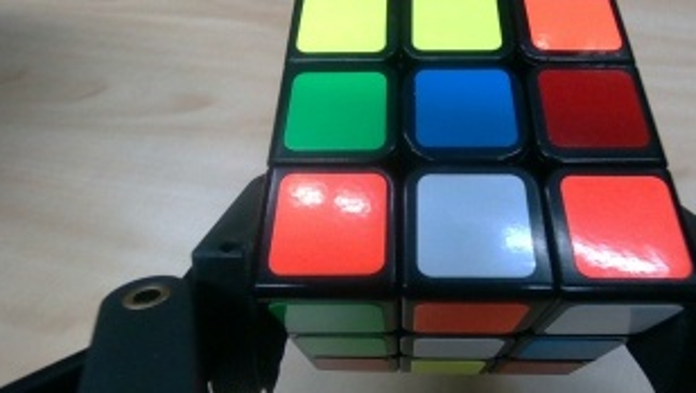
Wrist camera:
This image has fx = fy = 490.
Question: Distance, point (80, 30) to the puzzle cube located at (473, 156)?
(A) 25 millimetres (B) 243 millimetres (C) 53 millimetres (D) 113 millimetres
Answer: (B) 243 millimetres

Question: Quick one: depth of the puzzle cube located at (473, 156)?
(A) 60 millimetres (B) 86 millimetres (C) 42 millimetres (D) 29 millimetres
Answer: (A) 60 millimetres

Question: Which is farther from the spot the photo was taken from, point (550, 175) or point (96, 77)?
(A) point (96, 77) (B) point (550, 175)
Answer: (A) point (96, 77)

Question: From where this photo was taken, how far away is point (520, 57)?
(A) 67 millimetres (B) 124 millimetres
Answer: (A) 67 millimetres

Question: Less than 200 millimetres from the camera: is that where point (383, 385) is?
(A) No (B) Yes
Answer: (B) Yes

Question: Is the gap between the camera and point (618, 82) smaller than 50 millimetres?
(A) Yes (B) No
Answer: (B) No

Question: camera to point (80, 30) distance pls
(A) 366 millimetres (B) 243 millimetres
Answer: (B) 243 millimetres

Question: What's the range from the camera to point (159, 75)?
(A) 1410 millimetres (B) 219 millimetres (C) 407 millimetres (D) 757 millimetres
Answer: (B) 219 millimetres

